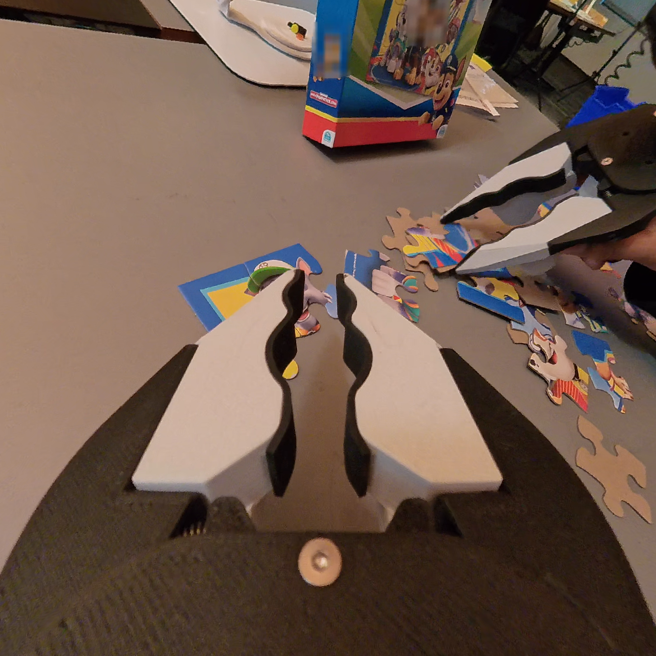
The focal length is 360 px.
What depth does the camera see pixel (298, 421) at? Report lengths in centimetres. I'd say 18.2 cm.
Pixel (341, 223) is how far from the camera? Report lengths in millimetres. Looks like 277 mm.
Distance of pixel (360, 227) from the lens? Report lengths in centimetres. It's 28.4 cm away.
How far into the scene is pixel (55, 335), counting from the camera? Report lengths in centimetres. About 15.8 cm from the camera.
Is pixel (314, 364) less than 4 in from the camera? no
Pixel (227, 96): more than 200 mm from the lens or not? yes
